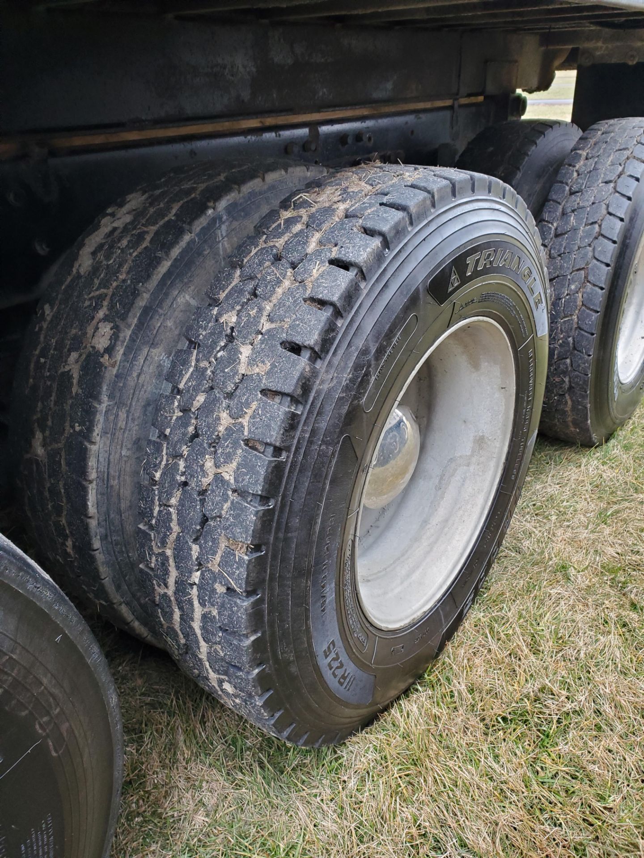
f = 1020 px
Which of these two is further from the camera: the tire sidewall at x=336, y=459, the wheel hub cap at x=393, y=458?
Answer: the wheel hub cap
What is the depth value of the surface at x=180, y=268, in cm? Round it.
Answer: roughly 175 cm
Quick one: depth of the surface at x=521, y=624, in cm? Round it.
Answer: roughly 225 cm
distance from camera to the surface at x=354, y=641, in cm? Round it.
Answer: roughly 182 cm
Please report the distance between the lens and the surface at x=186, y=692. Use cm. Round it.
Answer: roughly 202 cm
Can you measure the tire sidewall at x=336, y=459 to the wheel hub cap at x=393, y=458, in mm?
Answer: roughly 459 mm
